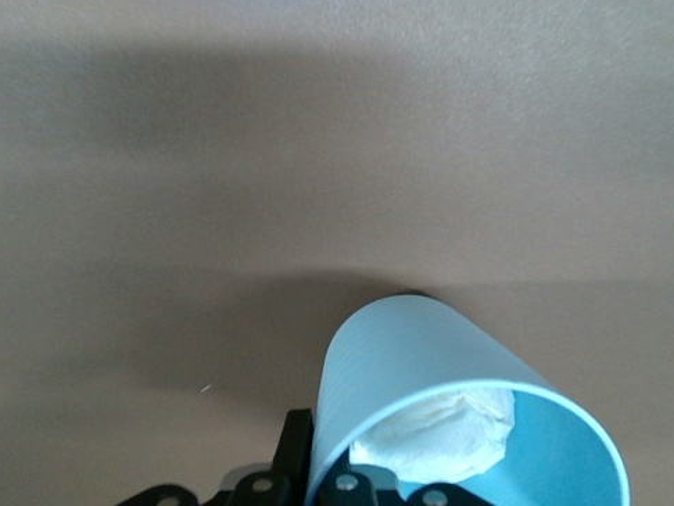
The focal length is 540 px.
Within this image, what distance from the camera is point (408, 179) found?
0.580 feet

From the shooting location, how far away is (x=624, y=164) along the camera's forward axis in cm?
17.3

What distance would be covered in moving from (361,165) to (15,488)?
19.7 cm

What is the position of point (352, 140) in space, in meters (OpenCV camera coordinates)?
(0.005, -0.036, 0.173)

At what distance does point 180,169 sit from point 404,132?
74 mm

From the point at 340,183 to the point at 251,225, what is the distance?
0.110 ft

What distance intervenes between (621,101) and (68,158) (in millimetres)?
180

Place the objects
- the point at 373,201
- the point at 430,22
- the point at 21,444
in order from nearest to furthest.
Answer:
the point at 430,22
the point at 373,201
the point at 21,444

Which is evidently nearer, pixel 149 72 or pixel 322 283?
pixel 149 72

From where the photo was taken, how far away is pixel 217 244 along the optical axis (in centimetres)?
18.7

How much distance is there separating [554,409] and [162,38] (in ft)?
0.528

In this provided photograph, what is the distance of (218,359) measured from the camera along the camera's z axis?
0.203 m

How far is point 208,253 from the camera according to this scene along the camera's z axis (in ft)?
0.617

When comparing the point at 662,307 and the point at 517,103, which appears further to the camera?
the point at 662,307

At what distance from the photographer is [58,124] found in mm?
174

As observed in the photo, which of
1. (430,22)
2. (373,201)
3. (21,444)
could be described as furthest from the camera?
(21,444)

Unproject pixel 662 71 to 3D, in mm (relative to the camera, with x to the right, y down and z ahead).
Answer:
(102, -57, 162)

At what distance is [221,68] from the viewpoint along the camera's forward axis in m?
0.166

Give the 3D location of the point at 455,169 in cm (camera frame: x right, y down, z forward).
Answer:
(3.9, -2.7, 17.5)

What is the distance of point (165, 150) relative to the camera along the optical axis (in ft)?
0.577

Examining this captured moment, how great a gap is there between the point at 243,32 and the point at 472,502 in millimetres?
141

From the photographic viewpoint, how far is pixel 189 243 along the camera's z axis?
187mm

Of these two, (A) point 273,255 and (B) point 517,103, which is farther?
(A) point 273,255
